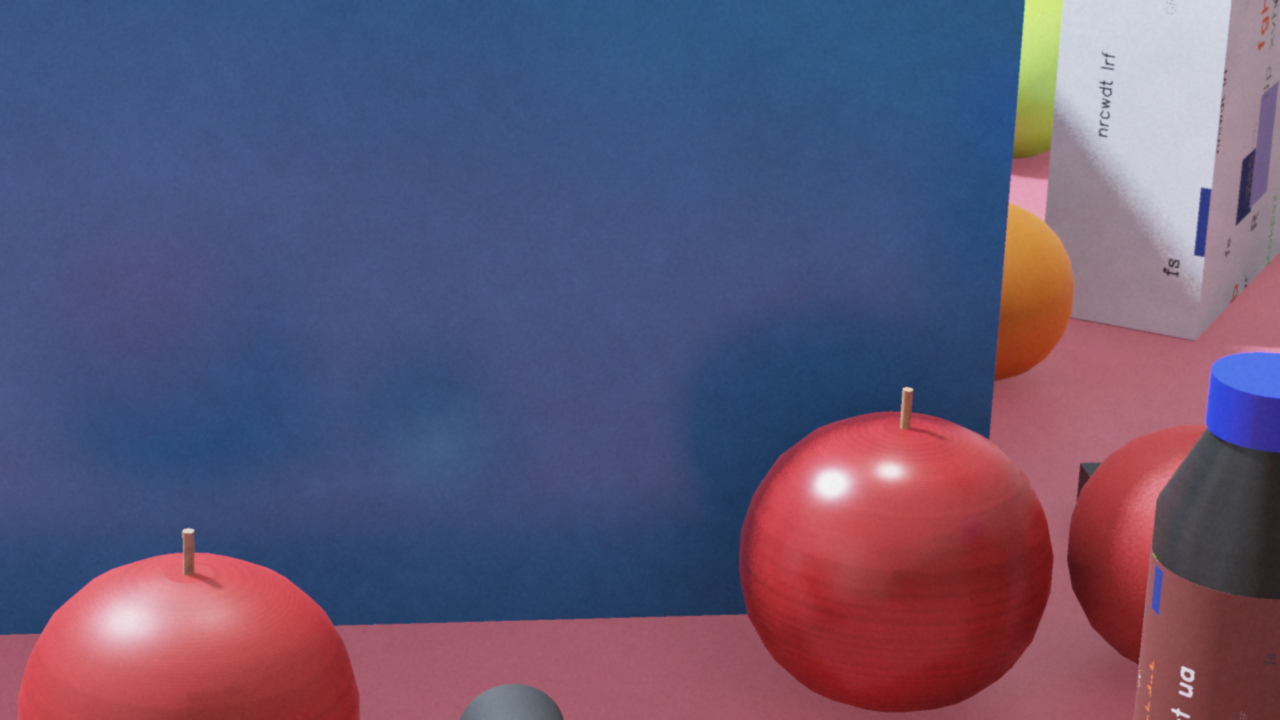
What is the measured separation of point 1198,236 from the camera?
43.33 inches

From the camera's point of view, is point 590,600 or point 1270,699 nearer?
point 1270,699

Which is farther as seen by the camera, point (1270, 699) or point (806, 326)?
point (806, 326)

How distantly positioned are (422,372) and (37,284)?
0.327 feet

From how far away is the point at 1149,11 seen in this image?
1.08 metres

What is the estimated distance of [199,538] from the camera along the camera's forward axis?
0.87 metres

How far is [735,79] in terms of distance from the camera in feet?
2.77

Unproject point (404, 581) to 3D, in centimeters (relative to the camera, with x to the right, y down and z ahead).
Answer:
(-6.2, 5.8, 87.9)

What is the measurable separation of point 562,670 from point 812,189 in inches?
5.47

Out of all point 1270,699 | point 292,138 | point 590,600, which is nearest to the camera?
point 1270,699

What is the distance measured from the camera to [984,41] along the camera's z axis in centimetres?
85.0

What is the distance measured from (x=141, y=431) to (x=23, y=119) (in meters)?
0.09

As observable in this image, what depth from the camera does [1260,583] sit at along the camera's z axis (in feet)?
2.49

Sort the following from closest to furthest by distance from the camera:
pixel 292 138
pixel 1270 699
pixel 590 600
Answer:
pixel 1270 699
pixel 292 138
pixel 590 600

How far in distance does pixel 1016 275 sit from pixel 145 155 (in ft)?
1.04

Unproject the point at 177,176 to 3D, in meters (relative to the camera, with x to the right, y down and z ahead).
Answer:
(-0.115, -0.045, 0.831)

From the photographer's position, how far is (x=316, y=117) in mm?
831

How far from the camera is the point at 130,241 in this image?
835 millimetres

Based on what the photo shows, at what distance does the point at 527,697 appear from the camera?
788 millimetres

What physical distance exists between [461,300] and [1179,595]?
0.20 meters

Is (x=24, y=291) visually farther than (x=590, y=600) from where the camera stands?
No

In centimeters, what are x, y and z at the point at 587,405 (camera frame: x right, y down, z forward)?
(-1.4, 1.2, 86.9)

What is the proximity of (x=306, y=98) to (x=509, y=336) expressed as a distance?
0.08m
